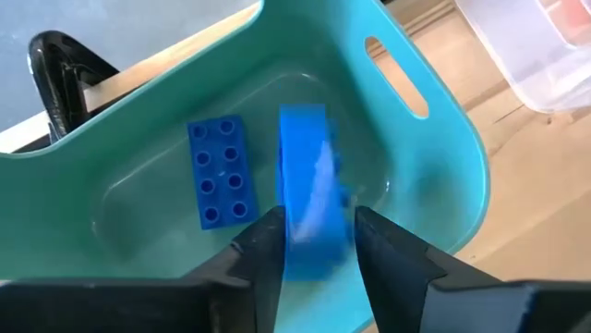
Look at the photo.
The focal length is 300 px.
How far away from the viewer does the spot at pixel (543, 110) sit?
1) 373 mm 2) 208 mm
2
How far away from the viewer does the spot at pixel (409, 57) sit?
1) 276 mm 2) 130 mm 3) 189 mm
2
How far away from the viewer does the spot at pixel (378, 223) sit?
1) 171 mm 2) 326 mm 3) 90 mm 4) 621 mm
3
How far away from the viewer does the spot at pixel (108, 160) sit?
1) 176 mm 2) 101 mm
1
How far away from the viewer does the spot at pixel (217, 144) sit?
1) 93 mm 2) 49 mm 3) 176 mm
3
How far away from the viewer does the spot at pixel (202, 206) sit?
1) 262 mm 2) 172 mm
2
